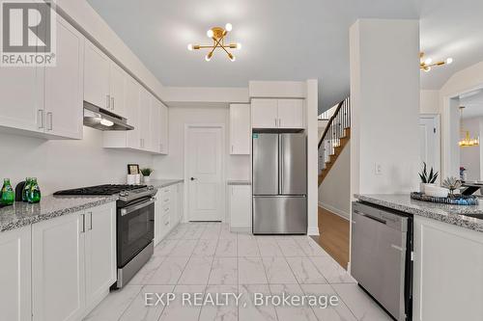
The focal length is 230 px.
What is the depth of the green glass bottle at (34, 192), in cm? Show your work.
Opposite edges: (34, 177), (34, 203)
Actual size ≈ 19.4 cm
Size in pixels = 203 - 177 = 26 px
Depth = focal length * actual size / size in pixels = 230 * 19.4 / 26 = 171.6 cm
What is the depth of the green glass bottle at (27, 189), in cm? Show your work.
Opposite edges: (28, 177), (24, 201)
Actual size ≈ 18.8 cm
Size in pixels = sqrt((28 - 24)^2 + (201 - 177)^2) = 24 px
Depth = focal length * actual size / size in pixels = 230 * 18.8 / 24 = 180.2 cm
